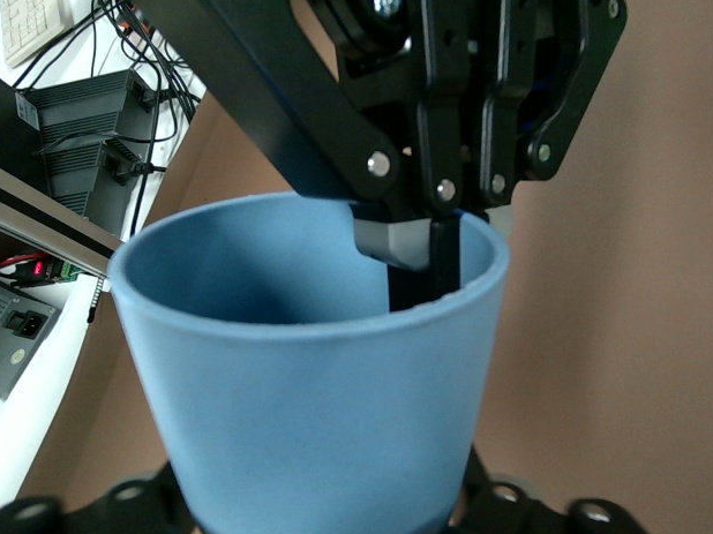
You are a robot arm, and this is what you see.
can see the cup - yes
farther from lens, the point at (525,380) or the point at (347,313) - the point at (525,380)
